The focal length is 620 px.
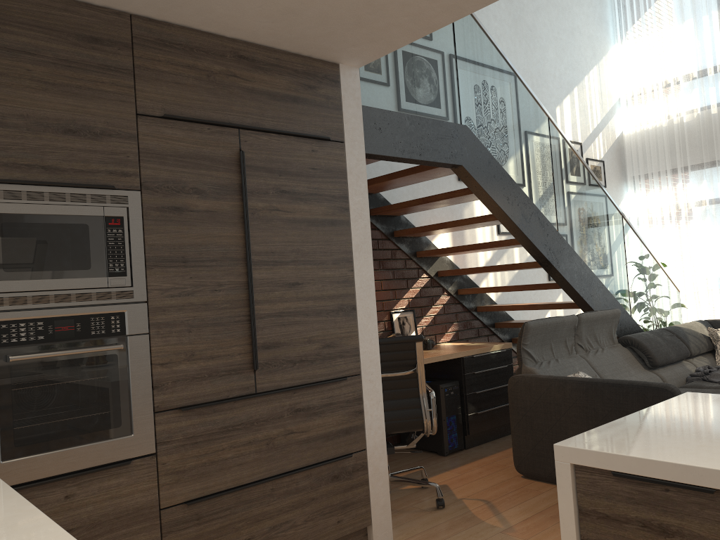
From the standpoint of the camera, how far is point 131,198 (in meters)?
2.37

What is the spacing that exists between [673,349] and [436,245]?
208 centimetres

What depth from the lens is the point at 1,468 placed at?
2026mm

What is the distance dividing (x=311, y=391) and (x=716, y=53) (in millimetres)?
6732

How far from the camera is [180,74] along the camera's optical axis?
254 centimetres

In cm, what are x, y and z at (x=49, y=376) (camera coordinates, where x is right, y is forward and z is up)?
(-194, 389, -66)

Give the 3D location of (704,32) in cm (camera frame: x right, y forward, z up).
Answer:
(395, 716, 272)

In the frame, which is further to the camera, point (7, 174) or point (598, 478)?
point (7, 174)

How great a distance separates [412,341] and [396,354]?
0.41 feet

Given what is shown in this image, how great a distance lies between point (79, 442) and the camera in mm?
2926

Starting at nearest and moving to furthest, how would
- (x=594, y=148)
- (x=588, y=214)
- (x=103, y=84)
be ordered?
(x=103, y=84)
(x=588, y=214)
(x=594, y=148)

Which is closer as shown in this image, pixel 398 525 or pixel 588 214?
pixel 398 525

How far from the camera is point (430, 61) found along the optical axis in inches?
153

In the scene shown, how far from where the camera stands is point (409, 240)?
5290mm

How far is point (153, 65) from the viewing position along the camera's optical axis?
8.11 feet

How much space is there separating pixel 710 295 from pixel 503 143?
173 inches

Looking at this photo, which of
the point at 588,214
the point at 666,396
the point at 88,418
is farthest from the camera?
the point at 588,214

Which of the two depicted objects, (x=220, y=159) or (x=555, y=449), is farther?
(x=220, y=159)

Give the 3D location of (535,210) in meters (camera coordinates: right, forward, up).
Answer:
(1.25, 4.45, 0.42)

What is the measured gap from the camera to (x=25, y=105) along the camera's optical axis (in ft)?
7.06

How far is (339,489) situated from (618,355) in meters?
2.71

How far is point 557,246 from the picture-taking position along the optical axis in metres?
4.61

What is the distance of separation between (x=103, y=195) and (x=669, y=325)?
5307 millimetres
